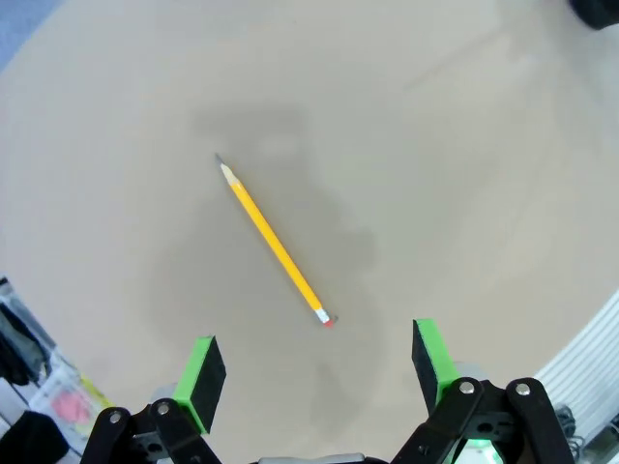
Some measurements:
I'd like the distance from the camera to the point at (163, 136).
24.6 cm.
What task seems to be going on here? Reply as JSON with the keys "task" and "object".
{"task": "reaching to pick up an object from a flat surface", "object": "pencil"}
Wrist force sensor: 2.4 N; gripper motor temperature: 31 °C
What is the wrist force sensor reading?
2.4 N
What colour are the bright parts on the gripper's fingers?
The bright parts on the gripper's fingers are green.
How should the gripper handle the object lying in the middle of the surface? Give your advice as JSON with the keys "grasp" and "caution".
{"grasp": "line the fingers up across the shaft and close on it near the middle", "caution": "grip gently and keep the pointed tip from pressing into anything"}
